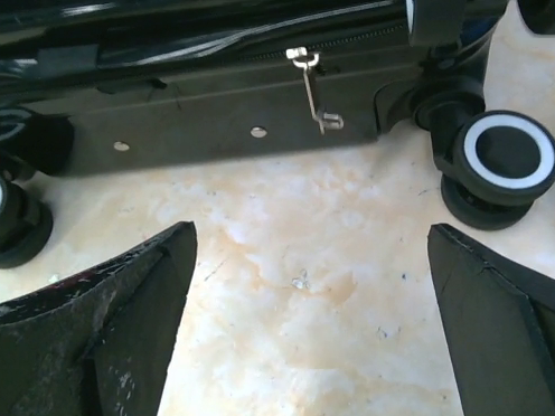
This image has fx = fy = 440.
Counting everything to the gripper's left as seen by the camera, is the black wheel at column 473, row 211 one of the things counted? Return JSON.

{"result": "no"}

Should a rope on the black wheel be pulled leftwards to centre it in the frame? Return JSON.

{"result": "yes"}

